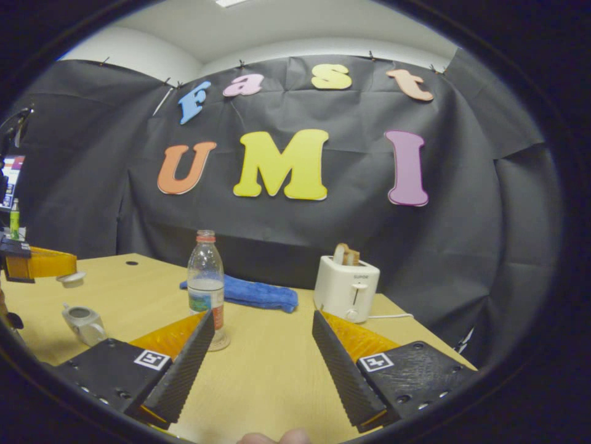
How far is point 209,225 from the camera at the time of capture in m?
0.73

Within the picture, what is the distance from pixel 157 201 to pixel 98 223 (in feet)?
1.56

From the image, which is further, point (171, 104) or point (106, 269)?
point (171, 104)

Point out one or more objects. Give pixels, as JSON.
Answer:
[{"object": "teapot lid", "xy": [71, 278]}, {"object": "part-filled water bottle", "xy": [206, 285]}]

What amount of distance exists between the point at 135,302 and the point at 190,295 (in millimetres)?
242

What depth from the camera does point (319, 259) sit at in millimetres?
671

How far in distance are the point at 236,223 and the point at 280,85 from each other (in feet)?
2.75

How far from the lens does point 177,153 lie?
0.83 m

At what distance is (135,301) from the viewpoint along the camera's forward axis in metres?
0.33

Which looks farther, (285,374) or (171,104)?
(171,104)

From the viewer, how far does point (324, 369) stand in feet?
0.82

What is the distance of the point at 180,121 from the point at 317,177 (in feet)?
3.10

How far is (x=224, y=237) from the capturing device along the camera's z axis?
2.340 feet

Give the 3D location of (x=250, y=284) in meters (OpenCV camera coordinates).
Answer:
(-0.149, 0.241, 0.623)

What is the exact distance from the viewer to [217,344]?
0.918 feet

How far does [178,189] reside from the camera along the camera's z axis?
788mm

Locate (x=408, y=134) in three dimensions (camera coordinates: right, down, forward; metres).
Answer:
(0.453, -0.381, 0.602)

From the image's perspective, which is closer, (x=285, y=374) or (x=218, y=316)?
(x=285, y=374)
